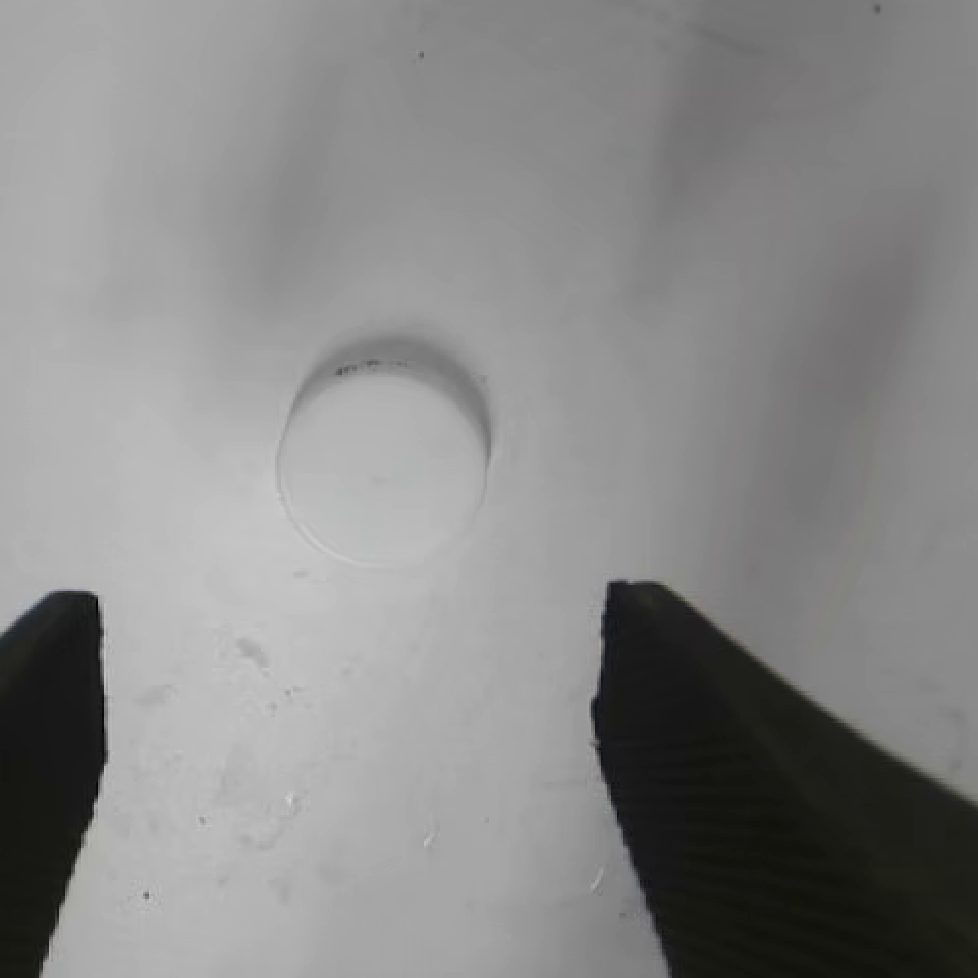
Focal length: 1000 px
The separation between the fingertips and the cap measures 79 mm.
